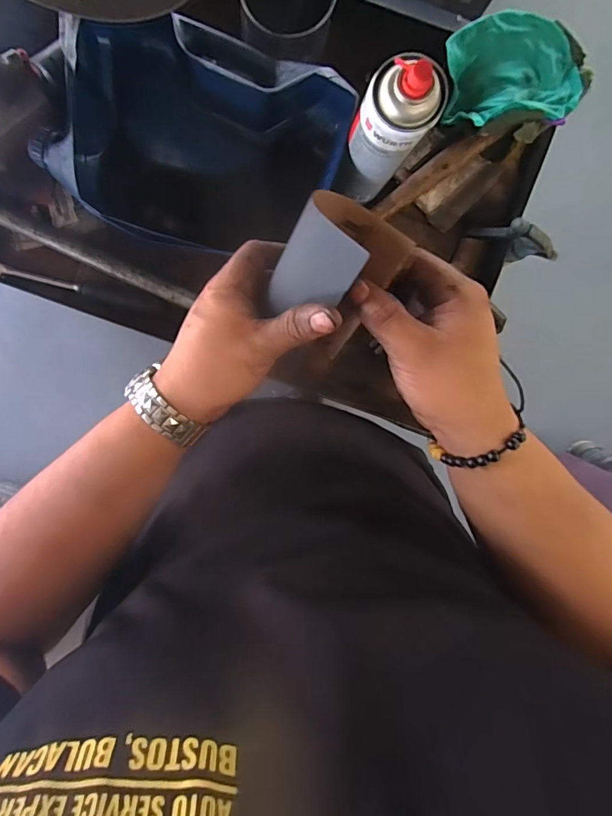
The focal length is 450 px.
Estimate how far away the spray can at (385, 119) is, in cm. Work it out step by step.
Edge pixels: (425, 54), (359, 202)
Real span ≈ 15.9 cm
Span in the image = √((425 − 359)² + (202 − 54)²) = 162 px
Depth = focal length × real span / span in the image = 450 × 15.9 / 162 = 44.2 cm
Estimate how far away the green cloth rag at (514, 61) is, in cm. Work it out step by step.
Edge pixels: (447, 68), (582, 68)
Real span ≈ 15.3 cm
Span in the image = 582 − 447 = 135 px
Depth = focal length × real span / span in the image = 450 × 15.3 / 135 = 51.0 cm
